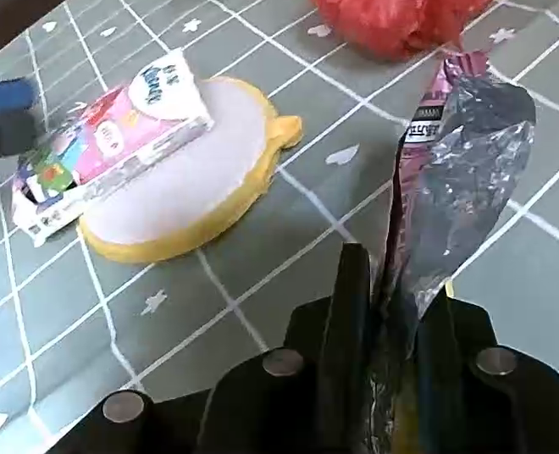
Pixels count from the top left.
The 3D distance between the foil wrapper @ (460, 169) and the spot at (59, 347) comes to 19.0cm.
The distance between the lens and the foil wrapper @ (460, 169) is 9.1cm.
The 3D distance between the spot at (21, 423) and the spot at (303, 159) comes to 17.2cm.
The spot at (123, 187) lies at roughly 23.2cm from the camera.
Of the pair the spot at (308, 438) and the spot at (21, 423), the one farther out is the spot at (21, 423).
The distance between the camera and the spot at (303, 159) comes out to 22.0cm.
